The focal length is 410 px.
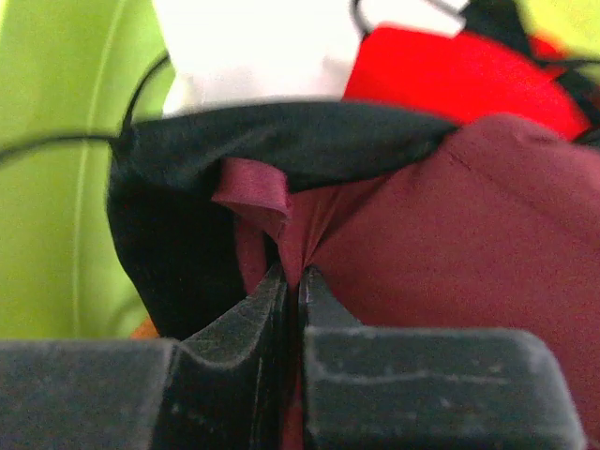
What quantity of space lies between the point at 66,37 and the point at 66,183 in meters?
0.050

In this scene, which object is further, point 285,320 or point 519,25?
point 519,25

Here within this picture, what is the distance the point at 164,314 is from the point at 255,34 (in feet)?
0.332

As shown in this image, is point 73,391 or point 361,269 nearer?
point 73,391

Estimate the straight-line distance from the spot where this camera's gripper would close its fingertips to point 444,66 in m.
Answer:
0.103

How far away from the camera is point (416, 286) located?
12.9 centimetres

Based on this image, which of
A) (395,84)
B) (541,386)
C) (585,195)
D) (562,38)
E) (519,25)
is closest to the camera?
(541,386)

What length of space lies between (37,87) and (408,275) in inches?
5.26

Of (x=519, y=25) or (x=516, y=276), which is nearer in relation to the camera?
(x=516, y=276)

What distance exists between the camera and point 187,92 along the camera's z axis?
0.459 ft

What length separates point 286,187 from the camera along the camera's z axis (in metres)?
0.127

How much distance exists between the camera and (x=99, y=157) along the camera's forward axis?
16.3 centimetres

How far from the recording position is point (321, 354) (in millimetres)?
33

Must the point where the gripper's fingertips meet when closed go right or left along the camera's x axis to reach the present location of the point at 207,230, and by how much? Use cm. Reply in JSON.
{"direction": "left", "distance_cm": 2.8}

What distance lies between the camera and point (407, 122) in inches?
5.14

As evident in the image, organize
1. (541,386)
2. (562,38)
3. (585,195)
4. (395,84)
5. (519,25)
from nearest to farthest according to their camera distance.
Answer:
1. (541,386)
2. (585,195)
3. (395,84)
4. (519,25)
5. (562,38)

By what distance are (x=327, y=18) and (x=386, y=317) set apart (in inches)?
4.51

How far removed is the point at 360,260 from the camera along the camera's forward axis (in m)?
0.134

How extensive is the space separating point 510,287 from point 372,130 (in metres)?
0.065

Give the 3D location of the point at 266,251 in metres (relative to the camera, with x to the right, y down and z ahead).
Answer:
(-0.011, 0.009, 0.134)

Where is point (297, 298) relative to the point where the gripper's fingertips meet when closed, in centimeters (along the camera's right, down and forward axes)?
(0.0, 0.2, -3.6)

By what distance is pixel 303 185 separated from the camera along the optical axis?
13.2 cm

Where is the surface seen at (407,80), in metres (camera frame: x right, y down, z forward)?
(0.043, -0.059, 0.162)

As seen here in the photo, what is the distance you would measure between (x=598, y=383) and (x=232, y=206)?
0.380 ft

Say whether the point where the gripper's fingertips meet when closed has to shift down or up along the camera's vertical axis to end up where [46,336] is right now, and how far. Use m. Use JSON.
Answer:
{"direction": "down", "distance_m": 0.020}

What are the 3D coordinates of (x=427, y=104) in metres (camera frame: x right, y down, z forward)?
(0.051, -0.048, 0.160)

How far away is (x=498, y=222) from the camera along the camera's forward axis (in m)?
0.129
